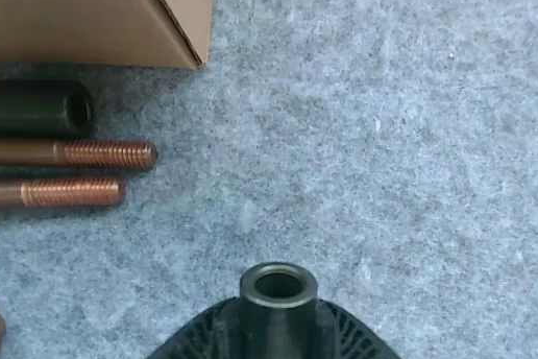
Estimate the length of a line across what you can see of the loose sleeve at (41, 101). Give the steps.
True size ≈ 1.8 cm
Opposite edges: (41, 80), (41, 137)
Apparent size = 137 - 80 = 57 px
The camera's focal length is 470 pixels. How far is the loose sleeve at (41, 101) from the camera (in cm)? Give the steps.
Depth = focal length × true size / apparent size = 470 × 1.8 / 57 = 14.8 cm
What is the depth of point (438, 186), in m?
0.16
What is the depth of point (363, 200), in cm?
16.0
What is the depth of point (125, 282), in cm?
16.1
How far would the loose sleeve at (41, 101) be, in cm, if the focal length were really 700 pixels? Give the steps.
Depth = focal length × true size / apparent size = 700 × 1.8 / 57 = 22.1 cm
